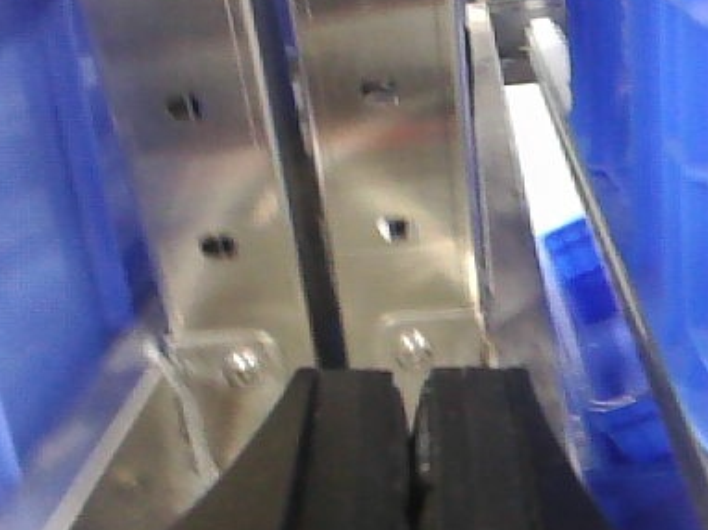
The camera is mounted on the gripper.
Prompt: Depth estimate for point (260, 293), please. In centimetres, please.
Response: 31.3 centimetres

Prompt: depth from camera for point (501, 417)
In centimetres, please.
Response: 9.8 centimetres

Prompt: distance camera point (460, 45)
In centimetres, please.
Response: 28.4 centimetres

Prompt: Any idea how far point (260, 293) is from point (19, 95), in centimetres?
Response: 10.0 centimetres

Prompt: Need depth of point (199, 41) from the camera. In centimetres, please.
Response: 26.6 centimetres

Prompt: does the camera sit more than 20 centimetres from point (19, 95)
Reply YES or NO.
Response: YES

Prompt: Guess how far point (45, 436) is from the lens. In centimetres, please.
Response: 30.0 centimetres

